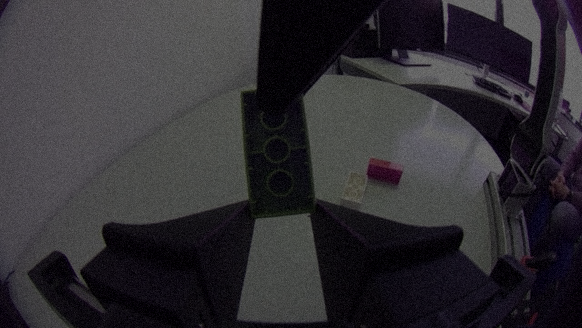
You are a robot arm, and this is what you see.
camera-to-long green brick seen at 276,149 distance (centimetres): 10
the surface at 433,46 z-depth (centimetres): 99
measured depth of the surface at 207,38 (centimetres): 65
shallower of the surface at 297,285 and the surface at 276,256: surface at 297,285
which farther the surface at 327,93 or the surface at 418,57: surface at 418,57
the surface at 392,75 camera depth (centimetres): 86
